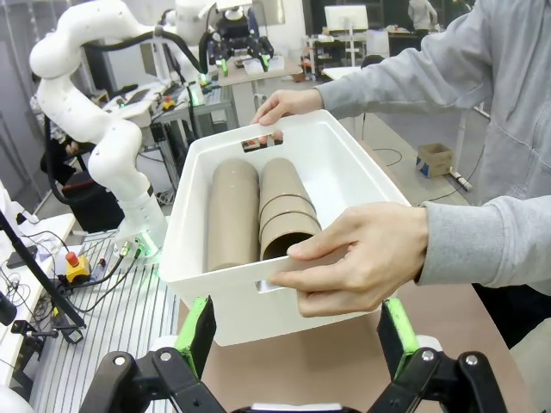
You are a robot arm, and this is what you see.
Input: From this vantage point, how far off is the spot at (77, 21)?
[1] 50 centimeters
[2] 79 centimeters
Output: 1
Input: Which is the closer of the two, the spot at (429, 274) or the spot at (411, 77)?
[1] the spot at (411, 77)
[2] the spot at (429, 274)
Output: 2
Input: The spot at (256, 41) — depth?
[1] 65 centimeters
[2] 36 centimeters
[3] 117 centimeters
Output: 1
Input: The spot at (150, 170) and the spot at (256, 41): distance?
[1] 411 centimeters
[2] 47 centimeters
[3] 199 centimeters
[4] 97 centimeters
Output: 3
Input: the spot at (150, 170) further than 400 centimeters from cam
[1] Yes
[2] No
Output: 2
